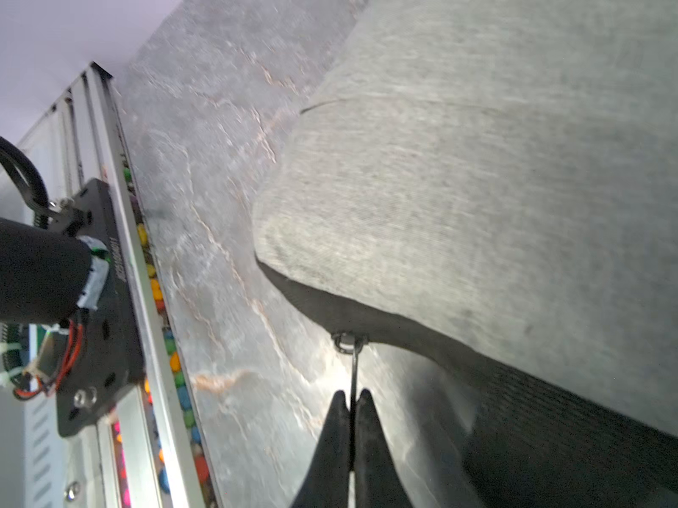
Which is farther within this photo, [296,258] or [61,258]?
[61,258]

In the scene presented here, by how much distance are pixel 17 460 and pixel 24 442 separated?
12 millimetres

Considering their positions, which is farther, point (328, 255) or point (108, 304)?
point (108, 304)

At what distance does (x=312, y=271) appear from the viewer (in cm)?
9.9

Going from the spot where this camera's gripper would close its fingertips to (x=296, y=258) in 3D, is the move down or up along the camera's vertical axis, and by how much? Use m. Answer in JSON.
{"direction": "up", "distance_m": 0.048}

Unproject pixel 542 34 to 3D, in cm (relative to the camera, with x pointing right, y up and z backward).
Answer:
(6.8, 6.9, -9.3)

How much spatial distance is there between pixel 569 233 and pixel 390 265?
0.154ft

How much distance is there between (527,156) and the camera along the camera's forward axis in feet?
0.267

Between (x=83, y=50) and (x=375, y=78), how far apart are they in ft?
1.486

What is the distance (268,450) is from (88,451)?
0.138 m

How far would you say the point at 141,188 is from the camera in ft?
0.825

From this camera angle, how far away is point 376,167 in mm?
96

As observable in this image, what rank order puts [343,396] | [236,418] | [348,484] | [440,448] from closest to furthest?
[348,484] → [343,396] → [440,448] → [236,418]

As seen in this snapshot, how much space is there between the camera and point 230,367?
0.164 m

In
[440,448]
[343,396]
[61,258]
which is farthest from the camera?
[61,258]

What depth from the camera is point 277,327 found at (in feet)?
0.519

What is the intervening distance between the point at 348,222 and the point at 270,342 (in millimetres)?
94

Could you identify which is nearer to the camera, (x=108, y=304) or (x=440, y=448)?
(x=440, y=448)

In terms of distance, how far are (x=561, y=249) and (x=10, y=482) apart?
0.359 metres

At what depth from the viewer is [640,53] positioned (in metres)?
0.081

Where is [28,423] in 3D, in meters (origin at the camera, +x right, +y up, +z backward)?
(-0.235, -0.120, -0.222)

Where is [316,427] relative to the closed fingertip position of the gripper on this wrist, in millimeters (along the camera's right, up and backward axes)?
(-13, -26, -39)

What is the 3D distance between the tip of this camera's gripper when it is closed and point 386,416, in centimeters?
3.6

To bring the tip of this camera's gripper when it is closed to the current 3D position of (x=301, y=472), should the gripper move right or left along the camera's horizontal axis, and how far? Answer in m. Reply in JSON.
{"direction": "left", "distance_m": 0.020}

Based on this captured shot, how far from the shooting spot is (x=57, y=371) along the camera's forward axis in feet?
0.646

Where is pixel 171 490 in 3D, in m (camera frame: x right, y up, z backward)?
(-0.092, -0.121, -0.160)

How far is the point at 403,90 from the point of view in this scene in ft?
0.339
